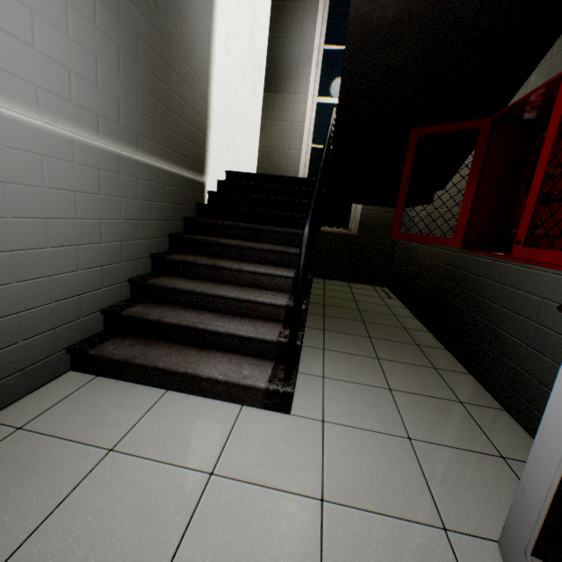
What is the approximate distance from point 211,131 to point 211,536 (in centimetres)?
377

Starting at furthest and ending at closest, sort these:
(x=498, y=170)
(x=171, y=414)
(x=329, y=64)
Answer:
(x=329, y=64) > (x=498, y=170) > (x=171, y=414)

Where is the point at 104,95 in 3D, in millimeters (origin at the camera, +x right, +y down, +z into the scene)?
(-1164, -1228, 1857)

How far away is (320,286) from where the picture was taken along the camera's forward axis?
5.25 m

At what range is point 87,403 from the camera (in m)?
1.62

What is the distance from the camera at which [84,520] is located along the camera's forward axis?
3.39 ft

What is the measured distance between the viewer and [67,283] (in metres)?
1.78

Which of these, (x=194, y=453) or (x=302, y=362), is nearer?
(x=194, y=453)

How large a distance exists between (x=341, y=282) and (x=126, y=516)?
5226mm

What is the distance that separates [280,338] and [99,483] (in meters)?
1.16

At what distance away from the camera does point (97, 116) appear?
5.97 feet

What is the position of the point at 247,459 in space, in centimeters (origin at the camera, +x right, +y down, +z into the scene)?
(-16, 87, 137)

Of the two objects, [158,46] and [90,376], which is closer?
[90,376]

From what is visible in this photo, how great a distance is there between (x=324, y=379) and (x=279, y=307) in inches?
25.4

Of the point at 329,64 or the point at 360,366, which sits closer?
the point at 360,366

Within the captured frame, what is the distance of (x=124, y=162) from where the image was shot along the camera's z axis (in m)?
2.11

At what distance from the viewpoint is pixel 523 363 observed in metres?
1.91

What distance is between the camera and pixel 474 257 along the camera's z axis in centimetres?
270

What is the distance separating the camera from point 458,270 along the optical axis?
2965mm

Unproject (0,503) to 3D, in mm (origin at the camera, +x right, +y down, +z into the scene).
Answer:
(-1053, 836, 1055)

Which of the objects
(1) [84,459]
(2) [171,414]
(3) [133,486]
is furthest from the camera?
(2) [171,414]

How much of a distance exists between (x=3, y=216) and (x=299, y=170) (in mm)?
5013

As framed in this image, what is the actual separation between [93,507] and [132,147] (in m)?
2.24
